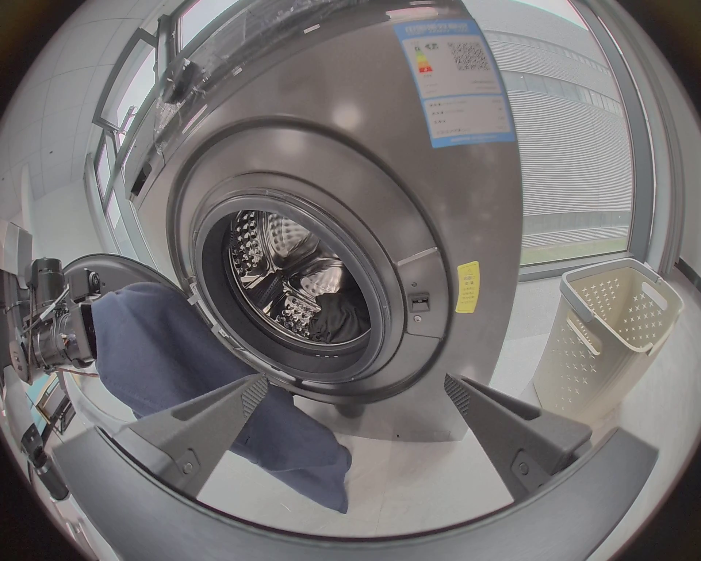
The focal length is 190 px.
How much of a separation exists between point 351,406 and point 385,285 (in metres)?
0.290

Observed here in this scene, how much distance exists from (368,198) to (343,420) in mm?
475

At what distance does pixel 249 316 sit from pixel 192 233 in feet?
0.651

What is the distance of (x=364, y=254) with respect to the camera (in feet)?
0.582

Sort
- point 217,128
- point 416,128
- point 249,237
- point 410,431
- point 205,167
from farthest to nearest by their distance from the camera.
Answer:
point 249,237 → point 410,431 → point 205,167 → point 217,128 → point 416,128

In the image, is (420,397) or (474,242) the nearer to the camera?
(474,242)

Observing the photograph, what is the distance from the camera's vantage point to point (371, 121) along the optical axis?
117 millimetres

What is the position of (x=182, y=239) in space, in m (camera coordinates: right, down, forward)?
(-0.277, -0.068, 0.243)

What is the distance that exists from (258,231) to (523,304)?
1.090 m

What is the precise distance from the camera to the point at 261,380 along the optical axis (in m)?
0.089

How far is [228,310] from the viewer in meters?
0.317

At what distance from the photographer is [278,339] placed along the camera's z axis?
1.253 feet

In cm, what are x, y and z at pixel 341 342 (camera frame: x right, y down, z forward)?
(-2.1, 12.3, 36.6)

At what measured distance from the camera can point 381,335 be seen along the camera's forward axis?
219 millimetres

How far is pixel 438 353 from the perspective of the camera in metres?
0.211

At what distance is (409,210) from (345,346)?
276 mm

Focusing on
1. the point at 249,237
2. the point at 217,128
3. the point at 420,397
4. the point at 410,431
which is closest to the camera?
the point at 217,128

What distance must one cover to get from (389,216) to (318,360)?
30.0 cm

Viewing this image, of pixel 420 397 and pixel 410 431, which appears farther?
pixel 410 431

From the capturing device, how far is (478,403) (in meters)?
0.063

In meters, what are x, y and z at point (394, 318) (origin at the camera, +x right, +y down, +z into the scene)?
(0.047, 0.042, 0.207)

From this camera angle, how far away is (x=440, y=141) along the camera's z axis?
0.112 meters

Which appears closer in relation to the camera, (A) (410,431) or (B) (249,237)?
(A) (410,431)
